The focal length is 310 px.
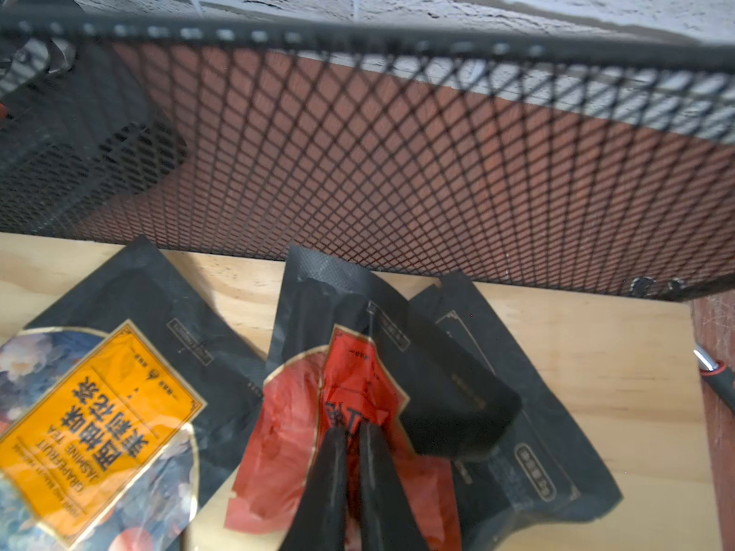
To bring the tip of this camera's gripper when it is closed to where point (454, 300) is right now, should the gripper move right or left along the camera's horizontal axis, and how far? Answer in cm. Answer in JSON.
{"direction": "right", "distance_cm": 3.3}

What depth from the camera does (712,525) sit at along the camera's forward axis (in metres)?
0.099

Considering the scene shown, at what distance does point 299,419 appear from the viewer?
0.094 m

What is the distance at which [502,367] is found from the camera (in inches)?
4.11

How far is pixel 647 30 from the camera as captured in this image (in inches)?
10.58

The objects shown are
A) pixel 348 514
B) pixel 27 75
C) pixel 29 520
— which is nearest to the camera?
pixel 348 514

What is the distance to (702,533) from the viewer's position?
0.098 meters

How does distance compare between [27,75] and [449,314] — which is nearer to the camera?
[449,314]

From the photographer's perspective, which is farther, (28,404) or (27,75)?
(27,75)

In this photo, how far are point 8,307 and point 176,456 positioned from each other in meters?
0.089

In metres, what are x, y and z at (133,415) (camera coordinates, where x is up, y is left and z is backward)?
(-0.041, 0.074, -0.096)

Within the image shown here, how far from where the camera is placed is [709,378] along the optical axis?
266 mm

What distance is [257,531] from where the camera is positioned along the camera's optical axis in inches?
3.45

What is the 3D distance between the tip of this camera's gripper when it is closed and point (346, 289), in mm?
47

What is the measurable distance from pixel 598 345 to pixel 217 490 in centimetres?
13.2

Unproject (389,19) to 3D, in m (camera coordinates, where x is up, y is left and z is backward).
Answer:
(0.240, -0.022, -0.308)

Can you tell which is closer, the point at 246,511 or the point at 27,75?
the point at 246,511

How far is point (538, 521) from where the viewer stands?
9.3 centimetres

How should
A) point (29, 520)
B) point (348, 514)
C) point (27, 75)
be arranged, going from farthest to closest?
point (27, 75), point (29, 520), point (348, 514)

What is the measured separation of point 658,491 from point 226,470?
0.440 ft

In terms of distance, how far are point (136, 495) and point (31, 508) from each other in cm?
3.0

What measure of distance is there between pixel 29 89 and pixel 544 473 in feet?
1.341

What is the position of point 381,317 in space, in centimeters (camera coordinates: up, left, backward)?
(-1.3, -0.4, -10.3)

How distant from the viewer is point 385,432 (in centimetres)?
9.2

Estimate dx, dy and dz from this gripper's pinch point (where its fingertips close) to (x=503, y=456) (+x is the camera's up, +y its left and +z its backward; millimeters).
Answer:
(-2, -44, 0)

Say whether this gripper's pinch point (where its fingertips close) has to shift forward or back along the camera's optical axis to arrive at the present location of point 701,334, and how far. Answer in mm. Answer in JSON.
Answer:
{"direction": "forward", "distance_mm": 182}
